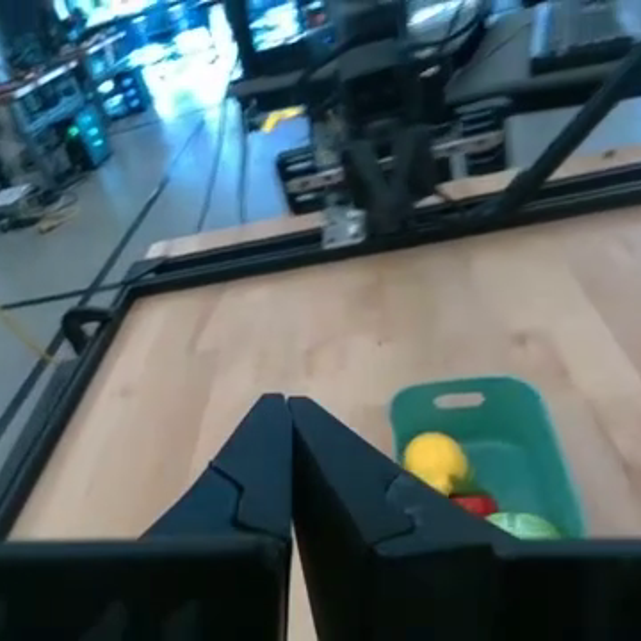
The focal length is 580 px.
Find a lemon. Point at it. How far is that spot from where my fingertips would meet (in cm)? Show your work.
Where the fingertips would meet: pixel (293, 427), depth ≈ 11.0 cm
Lemon: pixel (435, 456), depth ≈ 38.9 cm
Forward = object depth − fingertip depth = 38.9 − 11.0 = 27.9 cm
Right of the fingertips ≈ 12.2 cm
Down from the fingertips ≈ 6.9 cm
Total distance = √(forward² + right² + down²) = √(27.9² + 12.2² + 6.9²) = 31.2 cm
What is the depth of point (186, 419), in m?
0.565
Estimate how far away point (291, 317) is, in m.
0.660
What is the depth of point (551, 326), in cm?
52.2
